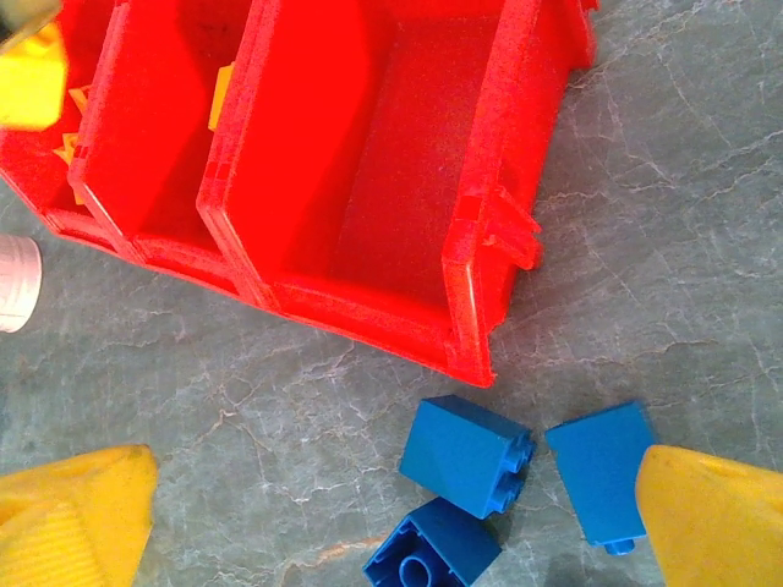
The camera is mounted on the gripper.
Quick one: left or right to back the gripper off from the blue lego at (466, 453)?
left
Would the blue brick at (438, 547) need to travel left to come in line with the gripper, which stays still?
Yes.
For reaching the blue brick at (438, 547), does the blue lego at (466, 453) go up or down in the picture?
down
